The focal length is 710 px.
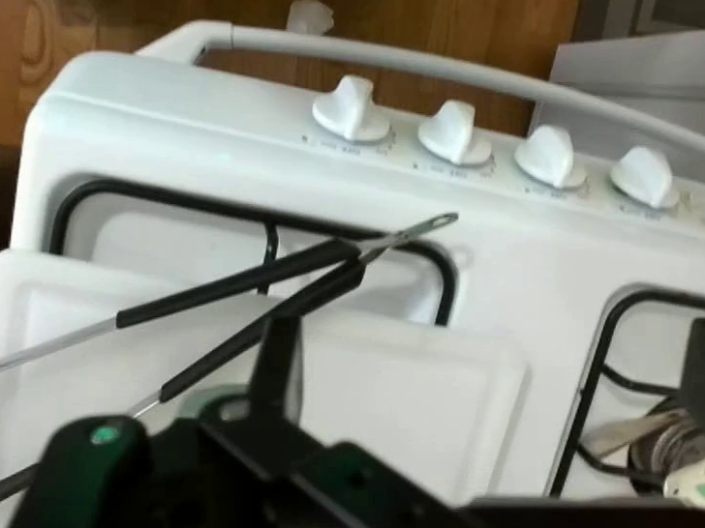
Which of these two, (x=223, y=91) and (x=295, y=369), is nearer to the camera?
(x=295, y=369)

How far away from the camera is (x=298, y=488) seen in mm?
90

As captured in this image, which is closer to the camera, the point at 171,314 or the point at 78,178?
the point at 171,314

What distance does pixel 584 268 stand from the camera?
43.7cm

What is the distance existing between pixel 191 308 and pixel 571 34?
1.214 metres

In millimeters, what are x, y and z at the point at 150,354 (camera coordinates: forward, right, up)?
(367, -104, -47)

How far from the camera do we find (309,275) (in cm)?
38.8

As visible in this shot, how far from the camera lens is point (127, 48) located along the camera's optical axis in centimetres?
124.0

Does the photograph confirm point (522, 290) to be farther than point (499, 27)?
No

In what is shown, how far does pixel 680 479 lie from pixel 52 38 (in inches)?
46.25

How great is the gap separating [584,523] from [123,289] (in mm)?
301

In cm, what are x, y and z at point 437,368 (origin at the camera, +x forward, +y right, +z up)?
(39.7, 4.7, -5.9)

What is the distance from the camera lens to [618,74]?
41.64 inches

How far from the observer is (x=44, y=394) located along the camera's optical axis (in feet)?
1.195

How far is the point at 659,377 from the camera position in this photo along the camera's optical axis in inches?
18.71

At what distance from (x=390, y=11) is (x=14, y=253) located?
1.071 m

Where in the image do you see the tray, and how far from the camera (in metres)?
(400, 401), 0.398 metres

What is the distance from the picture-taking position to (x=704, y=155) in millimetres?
583
